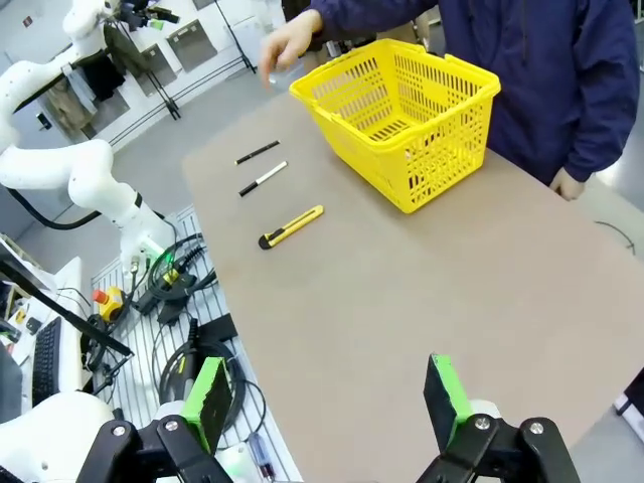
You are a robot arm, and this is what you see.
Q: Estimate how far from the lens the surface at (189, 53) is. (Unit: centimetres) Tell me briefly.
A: Somewhere near 360.7 cm.
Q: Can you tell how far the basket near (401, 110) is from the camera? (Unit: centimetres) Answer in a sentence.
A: The depth is 79.9 cm.
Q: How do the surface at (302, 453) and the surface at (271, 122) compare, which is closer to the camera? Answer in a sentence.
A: I'd say the surface at (302, 453).
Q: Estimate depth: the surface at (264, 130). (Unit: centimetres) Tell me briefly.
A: About 101.2 cm from the camera.
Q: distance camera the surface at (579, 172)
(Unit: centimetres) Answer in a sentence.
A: The surface at (579, 172) sits about 57.3 cm away.
